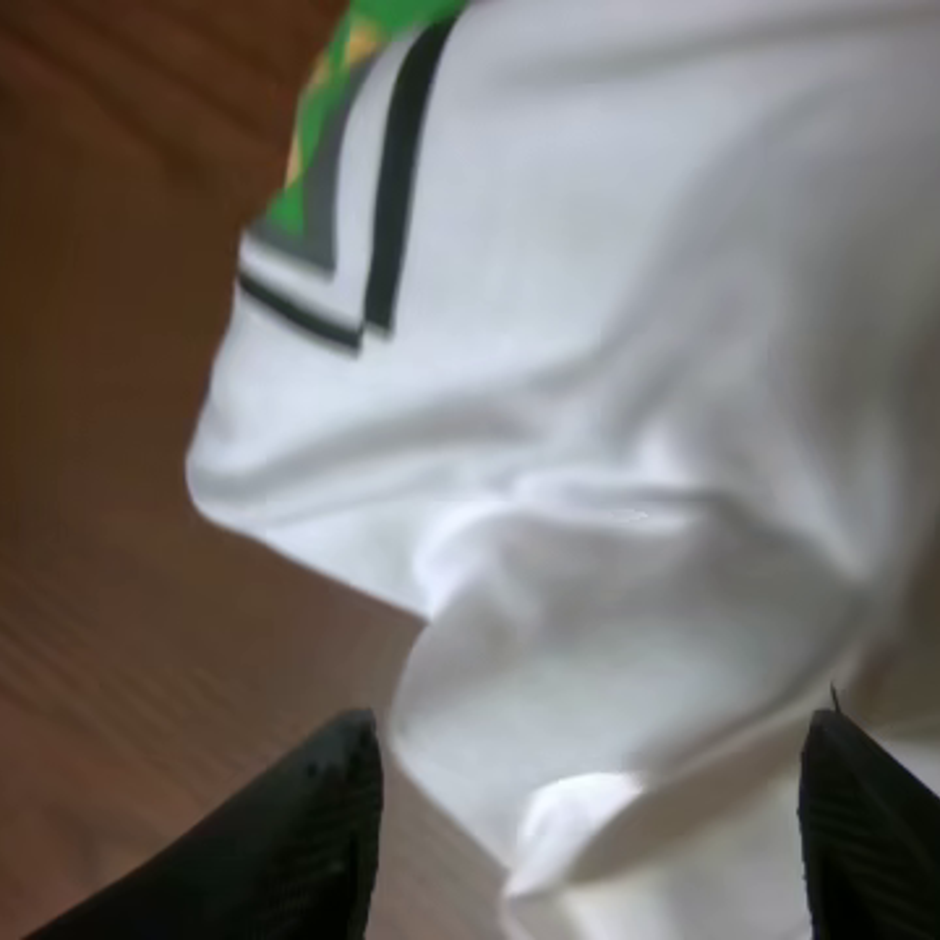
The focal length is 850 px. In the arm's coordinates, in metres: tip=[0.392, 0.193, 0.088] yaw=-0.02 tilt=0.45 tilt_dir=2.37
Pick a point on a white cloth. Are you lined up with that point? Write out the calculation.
White cloth: at (771, 439)
Where the gripper would land: (711, 616)
Offset right in the picture ≈ 0.009 m
Offset up in the picture ≈ 0.032 m
Picture right, in the arm's axes = (cos(yaw), sin(yaw)) = (cos(-0.02), sin(-0.02)) = (1.000, -0.020)
Picture up, in the arm's axes = (-sin(yaw), cos(yaw)) = (0.020, 1.000)
Move = offset right × picture right + offset up × picture up = 0.009 × (1.000, -0.020) + 0.032 × (0.020, 1.000) = (0.010, 0.032) m
Goal = tip + move = (0.392, 0.193) + (0.010, 0.032) = (0.402, 0.225) m
Length of the move = √(0.010² + 0.032²) = 0.034 m
Lined up (within 0.02 m)? 0.034 ≥ 0.02, so no
